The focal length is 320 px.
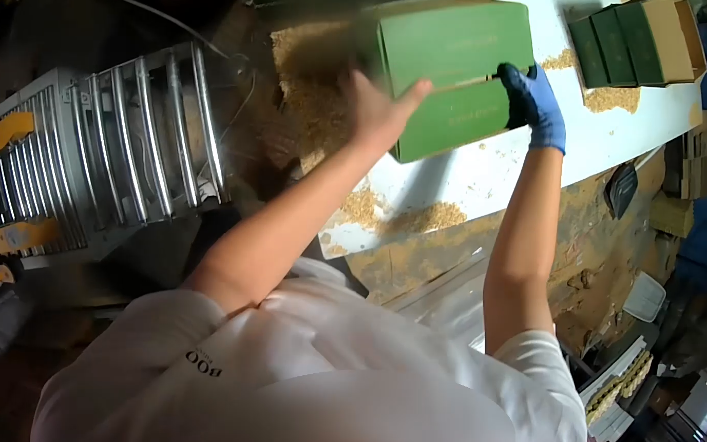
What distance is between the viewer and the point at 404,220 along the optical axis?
0.654 meters

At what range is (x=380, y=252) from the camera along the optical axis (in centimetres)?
155.9

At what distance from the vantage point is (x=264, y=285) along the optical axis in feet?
1.184

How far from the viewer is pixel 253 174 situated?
130.3cm

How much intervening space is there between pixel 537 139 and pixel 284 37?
46.0cm

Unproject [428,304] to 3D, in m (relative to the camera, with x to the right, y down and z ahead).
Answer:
(0.377, 0.420, 1.517)

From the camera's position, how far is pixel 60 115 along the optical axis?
0.481 meters

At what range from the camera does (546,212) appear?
0.379m

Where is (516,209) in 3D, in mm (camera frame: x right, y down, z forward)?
(235, -11, 411)

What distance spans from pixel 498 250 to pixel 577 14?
77.9 cm

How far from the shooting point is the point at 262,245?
347 millimetres

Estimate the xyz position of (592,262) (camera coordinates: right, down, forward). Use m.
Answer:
(1.984, 0.400, 2.044)

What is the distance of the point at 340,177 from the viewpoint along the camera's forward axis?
1.190 ft

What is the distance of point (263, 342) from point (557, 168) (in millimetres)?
433

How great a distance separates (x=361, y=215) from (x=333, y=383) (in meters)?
0.437

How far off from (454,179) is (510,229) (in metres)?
0.263

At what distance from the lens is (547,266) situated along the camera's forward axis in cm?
36.9

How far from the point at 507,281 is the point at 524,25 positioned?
359mm
